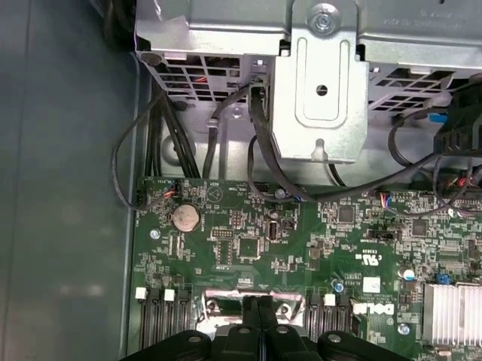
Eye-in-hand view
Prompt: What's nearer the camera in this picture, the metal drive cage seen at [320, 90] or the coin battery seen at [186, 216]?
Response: the metal drive cage

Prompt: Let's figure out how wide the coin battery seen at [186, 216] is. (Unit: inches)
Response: 0.8 inches

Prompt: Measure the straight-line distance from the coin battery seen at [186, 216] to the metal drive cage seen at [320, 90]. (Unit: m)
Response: 0.130 meters

